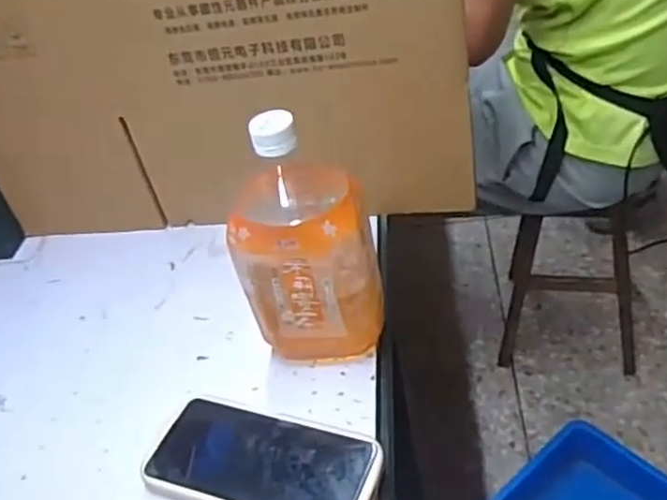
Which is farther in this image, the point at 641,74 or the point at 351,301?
the point at 641,74

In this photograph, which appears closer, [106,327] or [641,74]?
[106,327]

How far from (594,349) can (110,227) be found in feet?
3.396

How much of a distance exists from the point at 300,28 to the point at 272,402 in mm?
305

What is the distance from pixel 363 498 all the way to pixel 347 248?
16.4 centimetres

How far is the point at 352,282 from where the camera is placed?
0.479 meters

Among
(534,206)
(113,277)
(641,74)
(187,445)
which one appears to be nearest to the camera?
(187,445)

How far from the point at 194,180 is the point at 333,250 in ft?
0.896

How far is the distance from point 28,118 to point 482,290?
43.70 inches

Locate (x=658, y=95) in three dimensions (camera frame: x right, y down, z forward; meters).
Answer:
(0.436, -0.208, 0.911)

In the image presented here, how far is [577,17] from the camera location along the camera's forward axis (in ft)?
2.919

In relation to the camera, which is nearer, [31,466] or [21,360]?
[31,466]

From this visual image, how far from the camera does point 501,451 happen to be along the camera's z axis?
1.233 metres

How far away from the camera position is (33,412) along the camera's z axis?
550 millimetres

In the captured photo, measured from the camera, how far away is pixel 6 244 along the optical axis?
747 millimetres

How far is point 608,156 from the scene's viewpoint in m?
0.960

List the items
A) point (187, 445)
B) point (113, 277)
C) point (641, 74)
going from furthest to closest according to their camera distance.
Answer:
point (641, 74)
point (113, 277)
point (187, 445)

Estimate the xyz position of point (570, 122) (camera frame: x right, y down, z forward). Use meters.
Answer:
(0.339, -0.182, 0.972)

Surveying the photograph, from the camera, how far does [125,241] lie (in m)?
0.725

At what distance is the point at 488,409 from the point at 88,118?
0.947 meters

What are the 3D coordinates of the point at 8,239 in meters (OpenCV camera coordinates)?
(-0.348, -0.011, 0.747)

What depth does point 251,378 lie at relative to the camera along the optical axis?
1.764 feet

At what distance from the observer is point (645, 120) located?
929 millimetres
